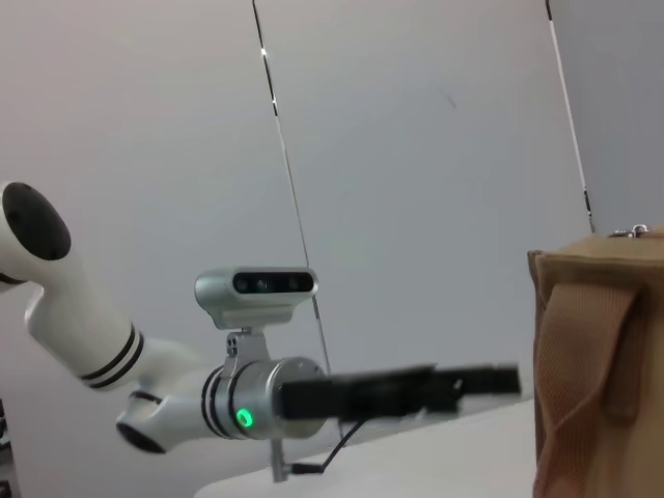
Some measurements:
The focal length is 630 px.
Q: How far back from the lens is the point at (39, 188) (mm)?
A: About 803 mm from the camera.
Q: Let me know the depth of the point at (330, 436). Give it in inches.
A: Looks like 33.0 in.
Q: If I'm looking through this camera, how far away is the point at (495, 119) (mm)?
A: Around 891 mm.
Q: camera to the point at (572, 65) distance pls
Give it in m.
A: 0.884 m, roughly.
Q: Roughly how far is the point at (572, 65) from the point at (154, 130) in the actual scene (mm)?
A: They're about 579 mm apart.
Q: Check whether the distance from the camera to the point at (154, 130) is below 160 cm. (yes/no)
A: yes
